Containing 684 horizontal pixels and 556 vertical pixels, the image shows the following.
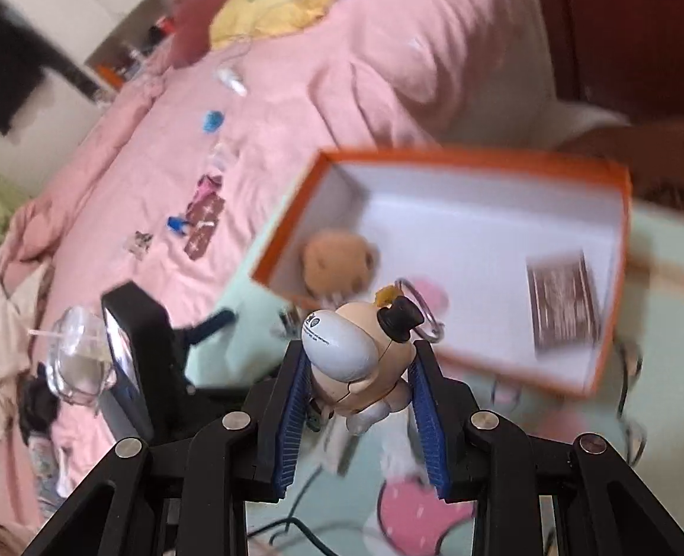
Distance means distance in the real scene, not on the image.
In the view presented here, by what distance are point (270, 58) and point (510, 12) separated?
0.551m

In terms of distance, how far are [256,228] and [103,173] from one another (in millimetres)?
1128

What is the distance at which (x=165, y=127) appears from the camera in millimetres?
932

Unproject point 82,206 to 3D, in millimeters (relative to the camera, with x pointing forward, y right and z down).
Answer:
(1154, -1024, -260)

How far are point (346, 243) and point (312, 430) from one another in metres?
0.148

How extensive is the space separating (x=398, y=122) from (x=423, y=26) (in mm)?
205

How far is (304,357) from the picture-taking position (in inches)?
4.31

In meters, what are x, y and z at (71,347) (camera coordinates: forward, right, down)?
(0.493, -0.462, 0.125)

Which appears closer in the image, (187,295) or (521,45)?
(187,295)

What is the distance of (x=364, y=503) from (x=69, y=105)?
211.6 cm

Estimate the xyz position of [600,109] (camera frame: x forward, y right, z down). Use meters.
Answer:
(0.743, 0.713, -0.456)

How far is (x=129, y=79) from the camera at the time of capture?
4.821 ft

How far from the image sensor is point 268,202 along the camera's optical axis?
50.3cm

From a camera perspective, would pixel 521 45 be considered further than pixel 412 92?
Yes

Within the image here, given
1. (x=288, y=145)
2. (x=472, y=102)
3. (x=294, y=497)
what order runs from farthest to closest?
1. (x=472, y=102)
2. (x=288, y=145)
3. (x=294, y=497)

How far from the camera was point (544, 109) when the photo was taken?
2.770 feet

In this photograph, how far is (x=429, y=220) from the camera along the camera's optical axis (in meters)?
0.295

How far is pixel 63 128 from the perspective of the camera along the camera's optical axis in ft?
4.536

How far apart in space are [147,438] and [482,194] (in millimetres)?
294

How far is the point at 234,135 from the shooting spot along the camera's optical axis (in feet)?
2.114

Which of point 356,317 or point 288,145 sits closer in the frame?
point 356,317

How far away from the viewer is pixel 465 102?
0.554 m

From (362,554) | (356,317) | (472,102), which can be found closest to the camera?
(356,317)
